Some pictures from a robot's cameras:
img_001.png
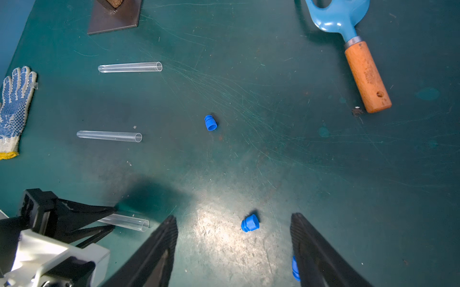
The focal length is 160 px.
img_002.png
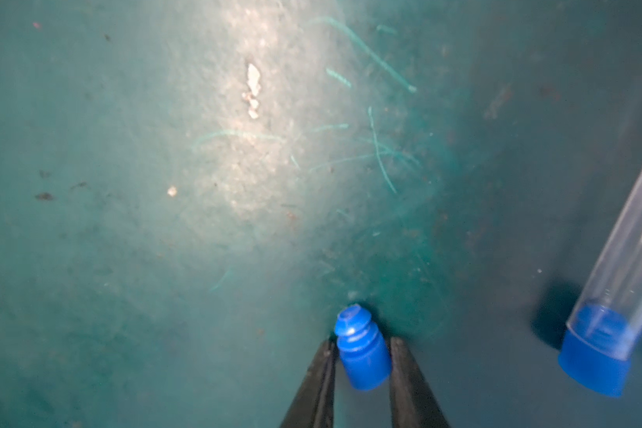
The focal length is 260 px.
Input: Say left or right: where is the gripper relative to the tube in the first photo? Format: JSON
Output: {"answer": "right"}
